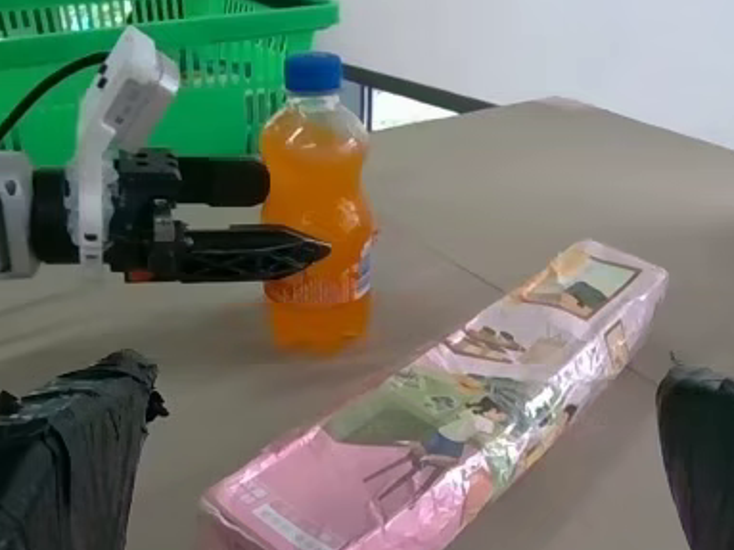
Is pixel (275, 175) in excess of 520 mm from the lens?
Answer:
No.
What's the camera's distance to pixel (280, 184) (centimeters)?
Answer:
Roughly 36.1 cm from the viewpoint.
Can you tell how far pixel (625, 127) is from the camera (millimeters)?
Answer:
Its depth is about 784 mm.
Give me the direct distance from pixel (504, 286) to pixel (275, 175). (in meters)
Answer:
About 0.172 m apart.
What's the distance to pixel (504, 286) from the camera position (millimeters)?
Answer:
Estimated at 464 mm.
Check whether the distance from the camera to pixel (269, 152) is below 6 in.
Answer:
No.
